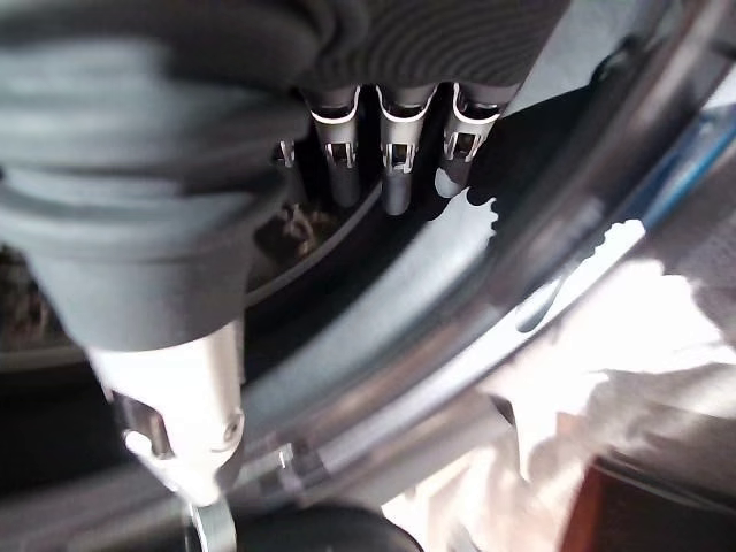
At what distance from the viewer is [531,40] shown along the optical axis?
0.073m

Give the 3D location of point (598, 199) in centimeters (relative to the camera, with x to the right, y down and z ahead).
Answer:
(8.4, -3.1, 12.3)

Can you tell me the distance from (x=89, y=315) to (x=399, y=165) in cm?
10.0

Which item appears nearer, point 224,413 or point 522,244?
point 224,413

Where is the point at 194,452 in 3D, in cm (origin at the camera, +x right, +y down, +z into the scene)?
(-3.7, 3.9, 8.8)

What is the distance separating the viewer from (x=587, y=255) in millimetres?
130

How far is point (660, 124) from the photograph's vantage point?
0.111 m

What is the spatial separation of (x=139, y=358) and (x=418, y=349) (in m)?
0.103

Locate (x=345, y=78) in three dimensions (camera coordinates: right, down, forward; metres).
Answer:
(-0.001, -0.043, 0.073)

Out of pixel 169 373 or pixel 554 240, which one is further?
pixel 554 240

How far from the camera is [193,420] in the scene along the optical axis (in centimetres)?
8.1

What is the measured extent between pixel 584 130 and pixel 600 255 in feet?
0.140

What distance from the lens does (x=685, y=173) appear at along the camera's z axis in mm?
115

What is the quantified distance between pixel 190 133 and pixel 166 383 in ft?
0.163

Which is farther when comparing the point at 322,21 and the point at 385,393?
the point at 385,393

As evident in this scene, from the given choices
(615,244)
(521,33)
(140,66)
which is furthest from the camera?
(615,244)

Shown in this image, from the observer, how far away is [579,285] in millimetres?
132

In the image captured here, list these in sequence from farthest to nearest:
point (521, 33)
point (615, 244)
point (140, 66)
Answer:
point (615, 244)
point (521, 33)
point (140, 66)

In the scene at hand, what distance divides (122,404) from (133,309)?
0.088 feet

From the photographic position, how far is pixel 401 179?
5.14 inches

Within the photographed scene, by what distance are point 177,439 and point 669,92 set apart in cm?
16.5

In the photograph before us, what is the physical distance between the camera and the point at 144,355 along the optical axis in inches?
2.72

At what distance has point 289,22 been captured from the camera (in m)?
0.050
